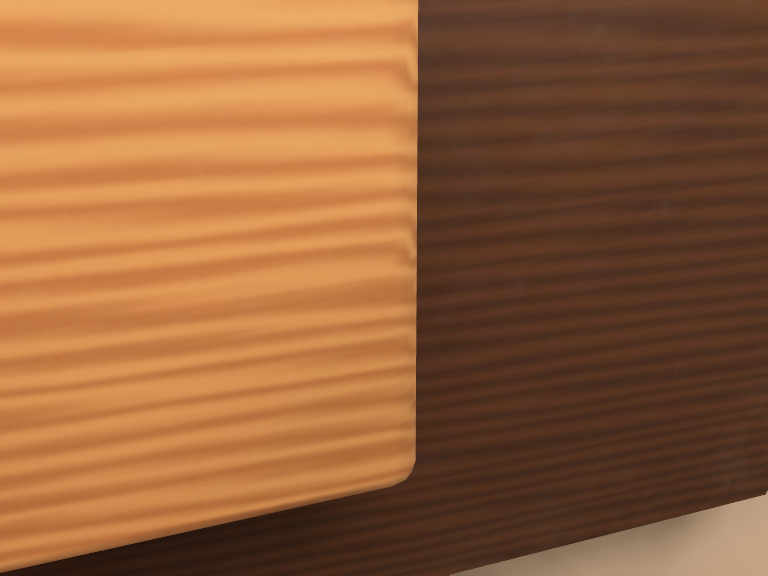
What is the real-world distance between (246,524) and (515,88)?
45.1 centimetres

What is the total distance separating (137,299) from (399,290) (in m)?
0.158

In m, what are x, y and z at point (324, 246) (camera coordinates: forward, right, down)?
(0.415, -0.035, -0.025)

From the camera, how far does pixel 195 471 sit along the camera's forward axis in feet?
1.563

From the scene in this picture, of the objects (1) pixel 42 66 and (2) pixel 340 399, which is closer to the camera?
(1) pixel 42 66

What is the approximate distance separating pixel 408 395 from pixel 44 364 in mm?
236

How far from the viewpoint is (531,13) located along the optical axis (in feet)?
1.556

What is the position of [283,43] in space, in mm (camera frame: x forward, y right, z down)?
(350, -50, -123)

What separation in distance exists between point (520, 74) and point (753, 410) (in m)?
0.500

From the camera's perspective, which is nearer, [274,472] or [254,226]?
[254,226]

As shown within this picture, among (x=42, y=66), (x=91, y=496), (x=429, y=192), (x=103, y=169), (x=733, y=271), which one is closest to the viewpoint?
(x=42, y=66)

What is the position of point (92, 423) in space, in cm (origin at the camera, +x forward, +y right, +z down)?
(43.5, -18.1, 8.4)

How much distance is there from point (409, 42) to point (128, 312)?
0.219m

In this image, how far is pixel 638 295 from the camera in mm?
633

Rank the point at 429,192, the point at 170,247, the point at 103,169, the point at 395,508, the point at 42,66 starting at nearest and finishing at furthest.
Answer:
the point at 42,66, the point at 103,169, the point at 170,247, the point at 429,192, the point at 395,508

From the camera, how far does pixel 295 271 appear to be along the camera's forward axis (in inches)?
16.46

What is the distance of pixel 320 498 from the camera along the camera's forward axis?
52.4cm

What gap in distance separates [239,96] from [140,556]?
1.523 feet

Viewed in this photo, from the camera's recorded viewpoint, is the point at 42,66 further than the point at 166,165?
No

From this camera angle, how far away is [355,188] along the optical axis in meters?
0.401

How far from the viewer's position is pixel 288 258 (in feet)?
1.353

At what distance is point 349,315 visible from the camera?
1.458 ft

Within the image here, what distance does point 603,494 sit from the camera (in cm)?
77.2
